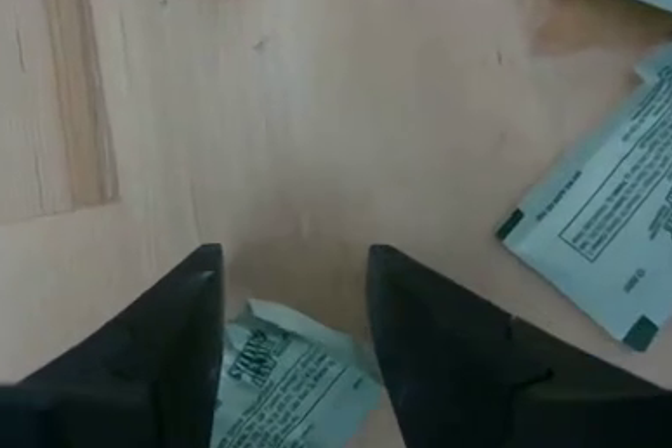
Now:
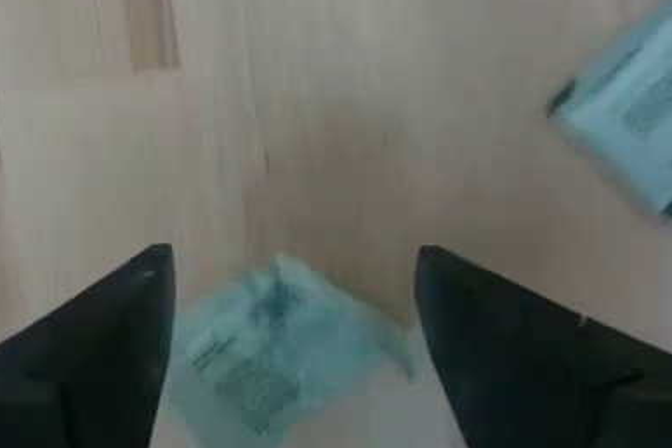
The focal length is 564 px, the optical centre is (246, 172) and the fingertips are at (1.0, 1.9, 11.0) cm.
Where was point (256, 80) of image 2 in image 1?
[197, 211]
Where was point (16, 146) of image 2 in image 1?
out of view
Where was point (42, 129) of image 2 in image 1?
out of view
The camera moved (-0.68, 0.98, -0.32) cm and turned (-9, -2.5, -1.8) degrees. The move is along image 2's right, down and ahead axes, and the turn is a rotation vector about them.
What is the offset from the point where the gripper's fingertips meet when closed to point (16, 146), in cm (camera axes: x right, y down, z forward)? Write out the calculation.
Match in image 1: out of view, so can't triangulate
Depth by eye ≈ 12.3 cm
Right of the camera = (x − centre x) × depth / focal length = (16 − 246) × 12.3 / 564 = -5.0 cm
Down from the camera = (y − centre y) × depth / focal length = (146 − 172) × 12.3 / 564 = -0.6 cm
Offset = (right, down, depth) − fingertips = (-5.0, -0.6, 12.3) − (1.0, 1.9, 11.0) = (-6.0, -2.5, 1.3) cm
Between the fingers? no
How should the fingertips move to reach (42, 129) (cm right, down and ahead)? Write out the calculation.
Match in image 1: out of view, so can't triangulate
Depth by eye ≈ 12.2 cm
Right of the camera = (x − centre x) × depth / focal length = (42 − 246) × 12.2 / 564 = -4.4 cm
Down from the camera = (y − centre y) × depth / focal length = (129 − 172) × 12.2 / 564 = -0.9 cm
Offset = (right, down, depth) − fingertips = (-4.4, -0.9, 12.2) − (1.0, 1.9, 11.0) = (-5.4, -2.8, 1.2) cm
Between the fingers? no
